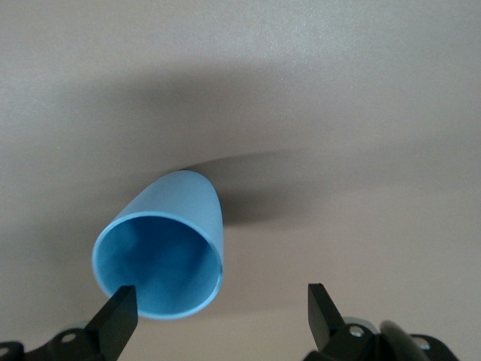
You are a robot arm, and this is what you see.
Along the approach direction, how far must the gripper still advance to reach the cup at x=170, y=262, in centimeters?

6.7 centimeters

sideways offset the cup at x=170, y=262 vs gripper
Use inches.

1.8 inches to the left

